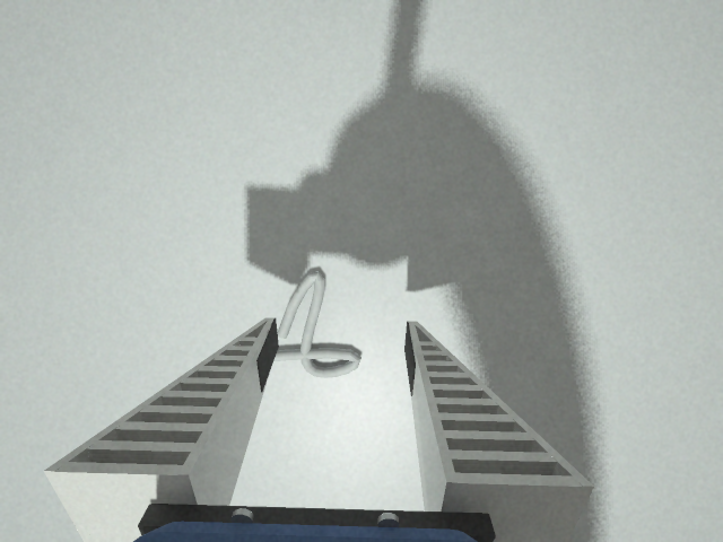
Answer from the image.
- If you stretched a string from the surface at 456,26 straight to the surface at 384,159, how long would it be?
A. 1.5 cm B. 7.5 cm C. 2.6 cm D. 4.4 cm
- B
- How far is the surface at 155,213 away from the surface at 0,341?
A. 13.3 cm B. 7.9 cm
- A
- The surface at 456,26 is how far from the camera?
A. 11.4 cm B. 18.1 cm C. 7.2 cm
- B
- What is the distance between the camera and the surface at 621,247?
A. 31.4 cm B. 19.2 cm
- B
